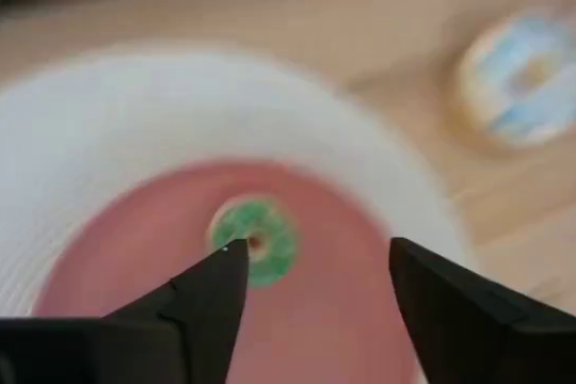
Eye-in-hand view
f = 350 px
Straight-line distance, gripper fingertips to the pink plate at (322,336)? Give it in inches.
4 in.
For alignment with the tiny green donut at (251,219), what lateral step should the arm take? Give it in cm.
3 cm left.
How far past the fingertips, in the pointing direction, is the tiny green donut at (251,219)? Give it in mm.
74 mm.
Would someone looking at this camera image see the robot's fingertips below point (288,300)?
No.
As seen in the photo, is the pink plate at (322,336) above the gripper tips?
No.
